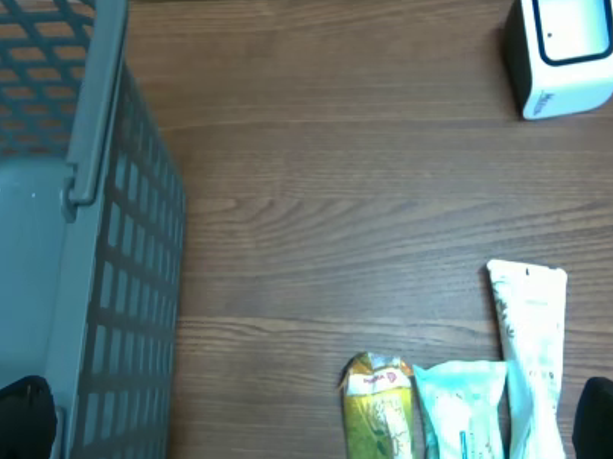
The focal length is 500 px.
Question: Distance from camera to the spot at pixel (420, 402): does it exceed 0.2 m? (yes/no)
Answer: yes

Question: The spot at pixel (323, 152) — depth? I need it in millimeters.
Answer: The camera is 529 mm from the spot at pixel (323, 152).

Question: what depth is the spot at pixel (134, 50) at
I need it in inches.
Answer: Its depth is about 22.9 in.

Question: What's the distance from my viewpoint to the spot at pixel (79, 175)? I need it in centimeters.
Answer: About 22.7 cm from the camera.

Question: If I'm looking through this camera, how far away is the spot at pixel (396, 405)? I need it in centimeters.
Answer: The depth is 41.0 cm.

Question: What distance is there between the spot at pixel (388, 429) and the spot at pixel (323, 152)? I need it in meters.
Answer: My estimate is 0.281 m.

